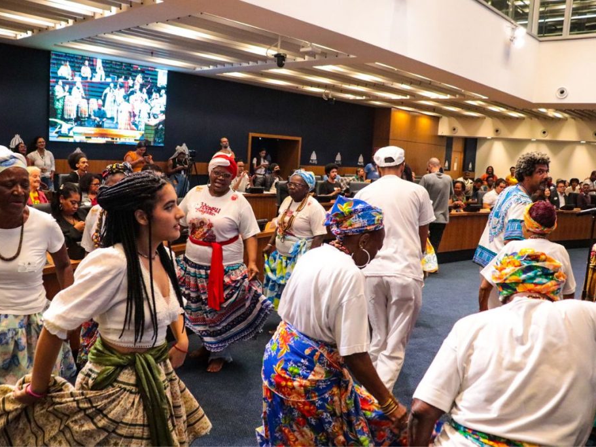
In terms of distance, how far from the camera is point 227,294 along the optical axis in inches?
143

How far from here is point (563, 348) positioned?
1.49 metres

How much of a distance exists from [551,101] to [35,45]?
10358 millimetres

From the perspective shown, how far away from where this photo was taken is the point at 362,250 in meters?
2.05

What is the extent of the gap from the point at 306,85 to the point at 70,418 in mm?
12556

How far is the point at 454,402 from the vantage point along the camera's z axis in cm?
160

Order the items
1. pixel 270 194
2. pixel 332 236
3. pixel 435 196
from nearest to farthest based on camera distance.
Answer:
pixel 332 236 → pixel 435 196 → pixel 270 194

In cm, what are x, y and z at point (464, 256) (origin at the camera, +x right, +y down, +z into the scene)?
(278, 55, 899)

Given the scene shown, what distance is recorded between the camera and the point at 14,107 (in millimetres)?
10089

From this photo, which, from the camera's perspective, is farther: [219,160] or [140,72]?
[140,72]

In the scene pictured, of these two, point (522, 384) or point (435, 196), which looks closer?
point (522, 384)

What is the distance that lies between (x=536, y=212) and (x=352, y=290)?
1.50 m

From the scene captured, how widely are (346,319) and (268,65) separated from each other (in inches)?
355

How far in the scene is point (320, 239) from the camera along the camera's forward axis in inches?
171

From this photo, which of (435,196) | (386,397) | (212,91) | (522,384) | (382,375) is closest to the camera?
(522,384)

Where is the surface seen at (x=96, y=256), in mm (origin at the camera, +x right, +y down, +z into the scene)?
(-573, 93, 1511)

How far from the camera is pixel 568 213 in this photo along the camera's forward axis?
10868mm

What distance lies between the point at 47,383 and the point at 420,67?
26.5 ft

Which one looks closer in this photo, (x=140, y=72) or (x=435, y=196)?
(x=435, y=196)

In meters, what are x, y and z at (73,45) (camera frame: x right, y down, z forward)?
(-3.98, -3.16, 9.42)

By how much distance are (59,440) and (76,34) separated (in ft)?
26.8

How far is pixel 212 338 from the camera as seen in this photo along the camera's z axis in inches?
146

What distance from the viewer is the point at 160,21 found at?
6944mm
